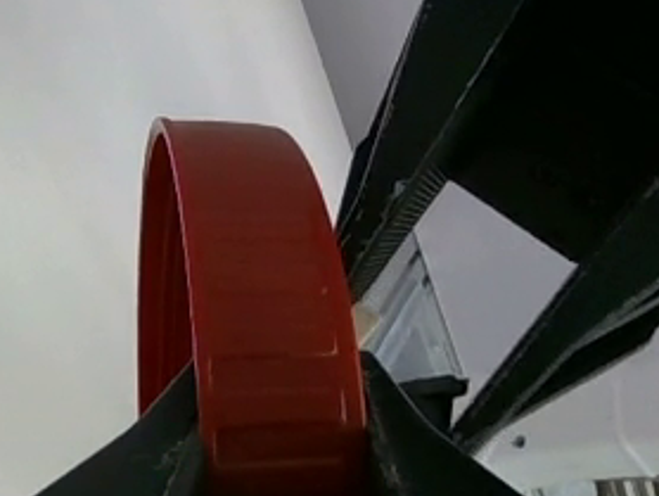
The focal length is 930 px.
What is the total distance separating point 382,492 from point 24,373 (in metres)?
0.404

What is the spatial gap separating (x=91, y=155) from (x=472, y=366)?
1.853 ft

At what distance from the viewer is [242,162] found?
125 mm

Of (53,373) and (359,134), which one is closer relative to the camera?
(53,373)

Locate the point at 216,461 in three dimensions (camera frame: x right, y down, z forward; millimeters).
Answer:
(-12, 23, 100)

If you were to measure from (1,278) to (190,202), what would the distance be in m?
0.372

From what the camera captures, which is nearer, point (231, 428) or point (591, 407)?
point (231, 428)

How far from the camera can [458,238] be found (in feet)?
2.992

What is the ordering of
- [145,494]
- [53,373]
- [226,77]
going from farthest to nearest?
[226,77], [53,373], [145,494]

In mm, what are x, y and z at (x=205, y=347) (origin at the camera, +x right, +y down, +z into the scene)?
(-14, 11, 105)

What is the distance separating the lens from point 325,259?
0.116 meters

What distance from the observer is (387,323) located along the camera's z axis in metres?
0.846

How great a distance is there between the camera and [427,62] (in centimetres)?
16.7

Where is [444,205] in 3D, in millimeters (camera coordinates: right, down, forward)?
(109, -41, 898)

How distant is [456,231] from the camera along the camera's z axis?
0.909m

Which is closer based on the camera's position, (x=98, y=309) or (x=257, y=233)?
(x=257, y=233)

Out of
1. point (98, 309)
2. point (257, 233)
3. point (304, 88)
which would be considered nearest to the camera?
point (257, 233)

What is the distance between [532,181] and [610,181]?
0.69 inches

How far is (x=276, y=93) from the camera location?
0.726m

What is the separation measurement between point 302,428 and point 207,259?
23 mm

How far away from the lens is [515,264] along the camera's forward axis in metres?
0.907

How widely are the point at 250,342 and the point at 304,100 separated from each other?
0.672 metres

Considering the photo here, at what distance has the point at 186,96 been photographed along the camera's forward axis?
61.9cm
